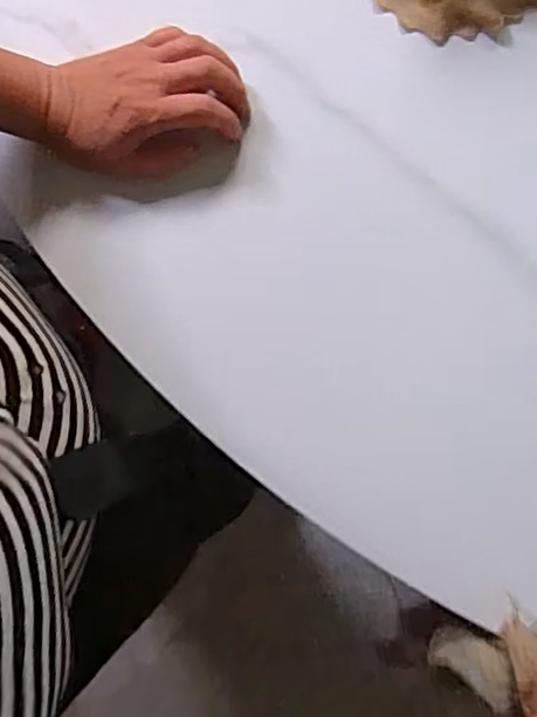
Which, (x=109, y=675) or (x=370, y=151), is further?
(x=109, y=675)

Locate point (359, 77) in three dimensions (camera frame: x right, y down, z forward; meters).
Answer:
(0.064, -0.202, 0.451)

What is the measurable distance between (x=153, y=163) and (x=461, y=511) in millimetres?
307

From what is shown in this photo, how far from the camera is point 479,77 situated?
0.443 m

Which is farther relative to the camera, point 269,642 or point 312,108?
point 269,642

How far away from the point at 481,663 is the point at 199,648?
918 mm

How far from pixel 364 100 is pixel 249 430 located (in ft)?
0.784

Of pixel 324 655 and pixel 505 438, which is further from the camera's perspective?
pixel 324 655

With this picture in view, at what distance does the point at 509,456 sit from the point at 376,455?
0.290 ft

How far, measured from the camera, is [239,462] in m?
0.459

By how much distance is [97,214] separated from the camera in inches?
18.10

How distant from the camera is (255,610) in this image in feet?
4.293

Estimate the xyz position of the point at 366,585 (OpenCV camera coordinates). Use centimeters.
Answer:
(18.0, 37.8, 128.3)

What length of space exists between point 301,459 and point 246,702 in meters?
0.888

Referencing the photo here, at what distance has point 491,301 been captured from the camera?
0.449 m

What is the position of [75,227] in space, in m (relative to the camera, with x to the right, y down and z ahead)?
(-0.128, -0.090, 0.459)

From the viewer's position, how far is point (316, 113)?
452 mm

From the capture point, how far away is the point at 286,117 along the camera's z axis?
45.5 cm

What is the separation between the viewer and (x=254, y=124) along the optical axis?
454mm

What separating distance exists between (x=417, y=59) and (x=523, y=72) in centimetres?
7.9

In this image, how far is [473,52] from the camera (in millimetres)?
445
